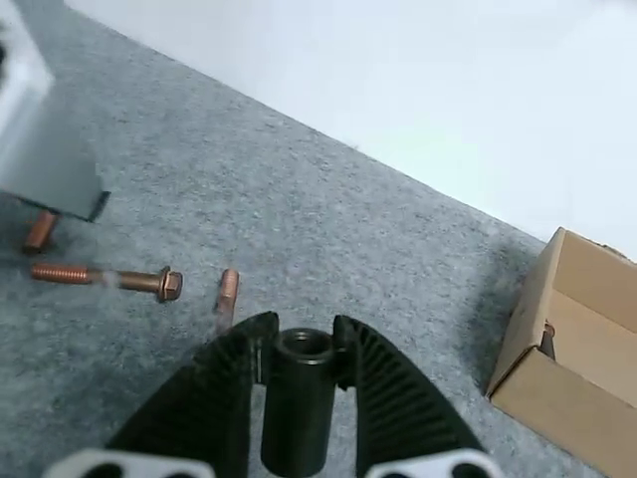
Prompt: How long would a straight line from the sleeve @ (300,399) to the spot at (484,99) be, in inches?
Response: Around 14.1 inches, point to point.

Prompt: Distance, the spot at (144,460) to the spot at (378,156), in inches?
Response: It's about 16.6 inches.

Prompt: camera to the spot at (484,99) longer than camera to the sleeve @ (300,399)? (Y/N)
Response: Y

Prompt: I'd like the distance from the camera to the spot at (308,301). Report lengths in inches.
Response: Looks like 10.9 inches.

Prompt: Estimate the distance between the camera and the spot at (378,156). Report lengths in inches.
Response: The depth is 18.3 inches.

Prompt: Can you measure the spot at (308,301) to the spot at (368,367), in inches?
Response: About 6.9 inches apart.

Prompt: does the camera sit more than 23 inches from the spot at (317,102)
(Y/N)
Response: N

